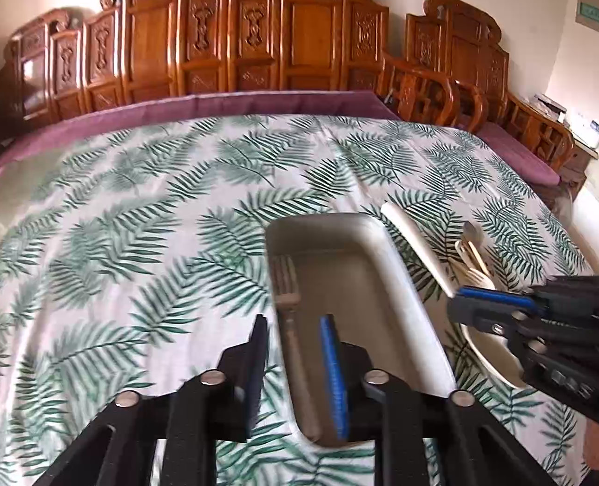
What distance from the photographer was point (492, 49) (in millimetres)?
1032

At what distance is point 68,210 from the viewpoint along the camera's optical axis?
1.130 feet

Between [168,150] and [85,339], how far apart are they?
0.37 meters

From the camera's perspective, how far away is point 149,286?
27.1 centimetres

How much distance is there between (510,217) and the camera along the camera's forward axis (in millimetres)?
419

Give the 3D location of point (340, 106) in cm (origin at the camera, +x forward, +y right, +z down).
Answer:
(99.3, 15.6, -52.1)

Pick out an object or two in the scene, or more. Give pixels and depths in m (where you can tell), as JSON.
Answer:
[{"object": "white holder", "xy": [486, 354]}, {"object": "white tray", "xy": [407, 289], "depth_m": 0.237}]

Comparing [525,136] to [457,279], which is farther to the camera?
[525,136]

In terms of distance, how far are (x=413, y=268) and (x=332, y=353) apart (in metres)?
0.26

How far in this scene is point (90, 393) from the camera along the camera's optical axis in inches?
7.13

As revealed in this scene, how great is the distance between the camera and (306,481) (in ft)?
0.52

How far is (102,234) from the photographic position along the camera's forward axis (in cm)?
31.3

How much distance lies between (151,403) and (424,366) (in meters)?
0.21

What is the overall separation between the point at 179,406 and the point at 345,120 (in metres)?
0.65

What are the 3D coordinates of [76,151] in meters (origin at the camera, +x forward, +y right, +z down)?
(0.480, -0.503, -0.214)

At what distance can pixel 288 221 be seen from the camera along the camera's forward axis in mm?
280

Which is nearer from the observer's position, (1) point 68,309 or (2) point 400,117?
(1) point 68,309

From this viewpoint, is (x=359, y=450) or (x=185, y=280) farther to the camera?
(x=185, y=280)
